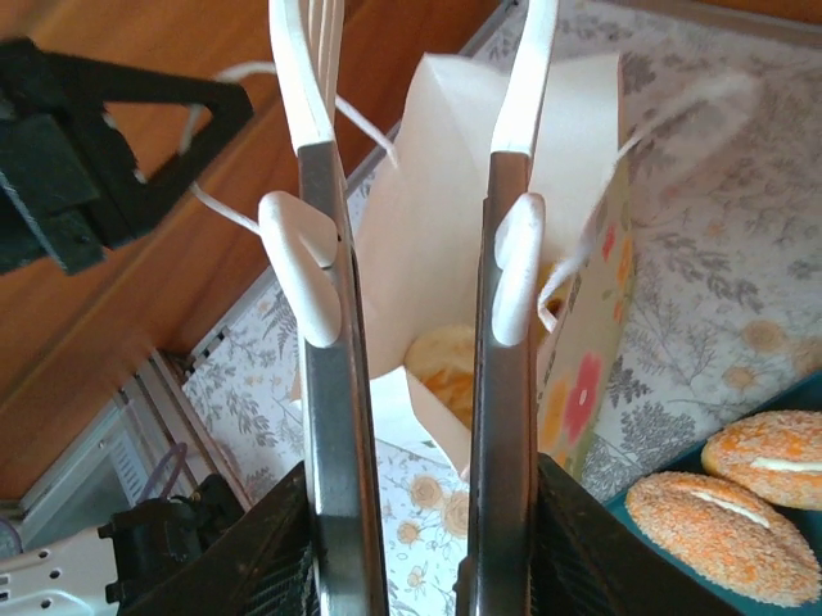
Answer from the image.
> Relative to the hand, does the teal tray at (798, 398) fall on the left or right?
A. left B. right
B.
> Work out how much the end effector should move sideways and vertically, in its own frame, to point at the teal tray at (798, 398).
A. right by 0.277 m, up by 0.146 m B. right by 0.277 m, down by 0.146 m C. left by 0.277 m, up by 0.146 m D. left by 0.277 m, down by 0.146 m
B.
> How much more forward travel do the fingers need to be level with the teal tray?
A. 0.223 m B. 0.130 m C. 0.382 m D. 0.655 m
A.
